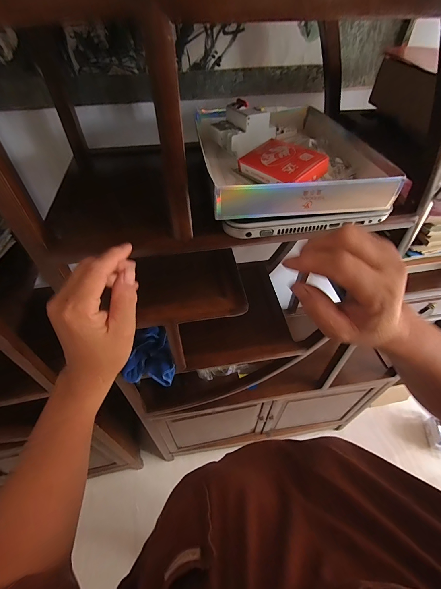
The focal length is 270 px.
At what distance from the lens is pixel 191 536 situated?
242mm

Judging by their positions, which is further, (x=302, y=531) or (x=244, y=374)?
(x=244, y=374)

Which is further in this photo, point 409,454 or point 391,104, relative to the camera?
point 409,454

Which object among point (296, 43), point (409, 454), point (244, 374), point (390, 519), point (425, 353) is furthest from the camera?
point (409, 454)

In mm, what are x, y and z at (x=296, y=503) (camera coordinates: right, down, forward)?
(72, 197, 258)

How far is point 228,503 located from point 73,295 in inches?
9.62

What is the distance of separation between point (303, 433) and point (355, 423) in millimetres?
286

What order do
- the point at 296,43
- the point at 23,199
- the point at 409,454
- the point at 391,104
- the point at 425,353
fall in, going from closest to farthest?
the point at 425,353 → the point at 23,199 → the point at 391,104 → the point at 296,43 → the point at 409,454

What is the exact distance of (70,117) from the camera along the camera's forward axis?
0.515m

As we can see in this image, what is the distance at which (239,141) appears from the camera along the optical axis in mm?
453

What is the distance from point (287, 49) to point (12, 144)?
0.614m

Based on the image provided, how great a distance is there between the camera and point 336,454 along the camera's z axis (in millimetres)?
316

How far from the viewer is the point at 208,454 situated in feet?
4.277

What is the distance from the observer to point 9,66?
0.495 m

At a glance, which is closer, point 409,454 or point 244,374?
point 244,374

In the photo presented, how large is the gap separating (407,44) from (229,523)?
2.942 ft

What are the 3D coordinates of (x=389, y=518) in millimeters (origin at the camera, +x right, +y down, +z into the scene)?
(137, 182, 222)

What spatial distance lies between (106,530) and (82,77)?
153.5 cm

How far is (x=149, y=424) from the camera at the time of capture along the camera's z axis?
93.1cm

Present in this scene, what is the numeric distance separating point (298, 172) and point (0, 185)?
0.348 meters

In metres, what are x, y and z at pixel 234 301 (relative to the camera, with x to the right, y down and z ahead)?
(0.027, 0.013, 0.523)

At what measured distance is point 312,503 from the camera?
25.5cm

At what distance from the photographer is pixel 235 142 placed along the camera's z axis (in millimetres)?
452
